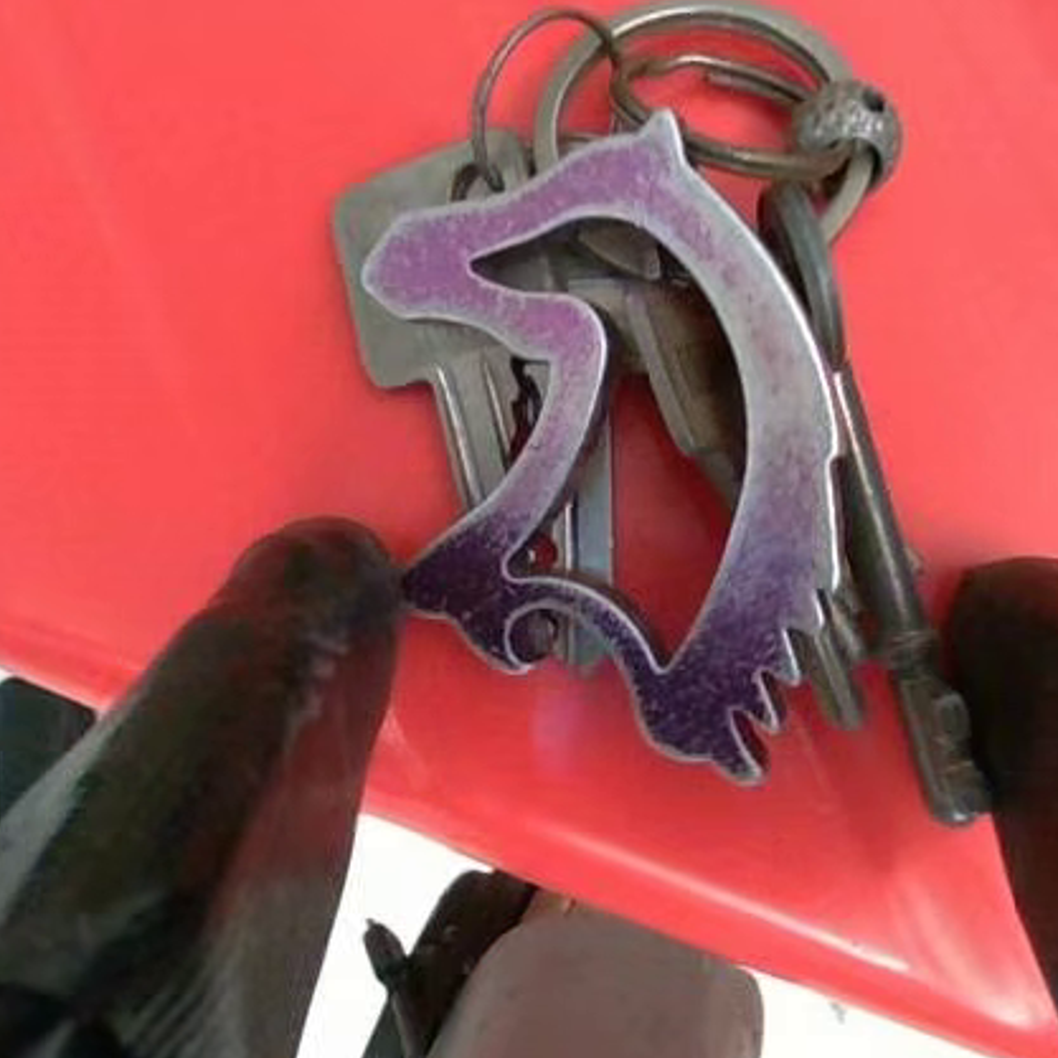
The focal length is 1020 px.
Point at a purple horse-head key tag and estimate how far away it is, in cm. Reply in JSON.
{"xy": [701, 693], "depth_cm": 9.0}
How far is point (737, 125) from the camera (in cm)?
10.1
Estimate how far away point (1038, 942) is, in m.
0.08
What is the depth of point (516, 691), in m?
0.10
